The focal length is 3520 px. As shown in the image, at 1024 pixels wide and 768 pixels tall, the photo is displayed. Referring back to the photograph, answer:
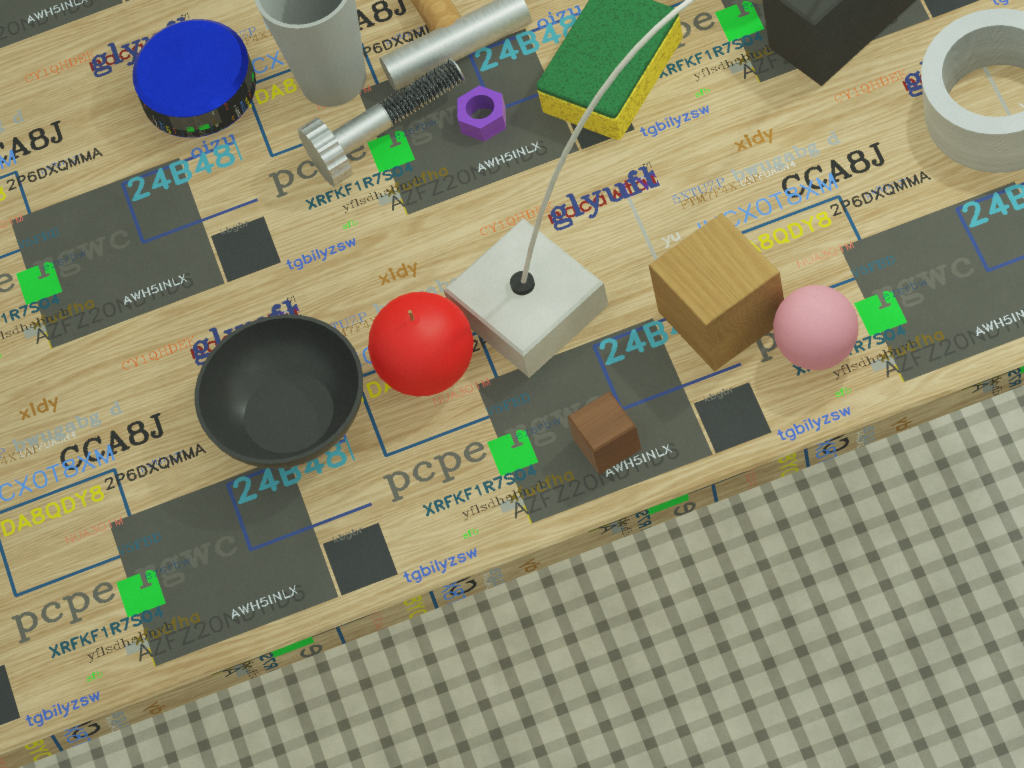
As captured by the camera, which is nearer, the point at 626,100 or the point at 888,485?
the point at 626,100

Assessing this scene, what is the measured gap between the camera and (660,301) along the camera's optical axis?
93.64 inches

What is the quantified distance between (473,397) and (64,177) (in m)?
0.363

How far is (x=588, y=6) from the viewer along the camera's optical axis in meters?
2.495

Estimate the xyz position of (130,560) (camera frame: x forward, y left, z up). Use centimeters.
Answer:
(236.5, 25.6, -11.9)

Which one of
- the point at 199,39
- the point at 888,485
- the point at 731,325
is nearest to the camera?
the point at 731,325

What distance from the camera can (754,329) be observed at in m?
2.364

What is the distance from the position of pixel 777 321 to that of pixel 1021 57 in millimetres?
280

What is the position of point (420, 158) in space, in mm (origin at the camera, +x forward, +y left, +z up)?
(2493, 65, 160)

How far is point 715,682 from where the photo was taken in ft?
9.908

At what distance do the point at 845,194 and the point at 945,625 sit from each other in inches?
27.31

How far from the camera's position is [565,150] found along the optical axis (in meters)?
2.252

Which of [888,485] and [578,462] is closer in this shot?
[578,462]

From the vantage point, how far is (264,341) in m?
2.409

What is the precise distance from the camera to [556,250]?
7.868 feet

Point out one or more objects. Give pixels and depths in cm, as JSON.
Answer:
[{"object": "bowl", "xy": [279, 391], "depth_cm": 240.9}, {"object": "bolt", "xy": [372, 122], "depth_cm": 247.5}]

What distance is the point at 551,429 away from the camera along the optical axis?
236.7cm

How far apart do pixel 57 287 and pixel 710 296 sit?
47.8 cm
